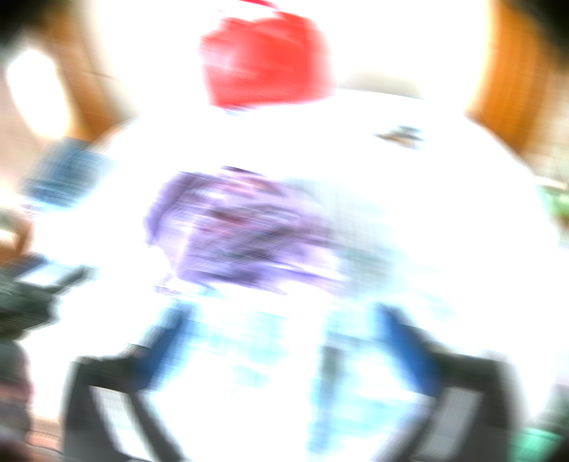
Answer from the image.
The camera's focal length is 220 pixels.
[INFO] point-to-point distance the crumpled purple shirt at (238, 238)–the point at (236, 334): 0.107m.
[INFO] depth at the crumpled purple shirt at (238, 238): 0.211m.
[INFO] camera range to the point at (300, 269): 0.231m.
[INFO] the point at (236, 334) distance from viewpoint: 0.224m.
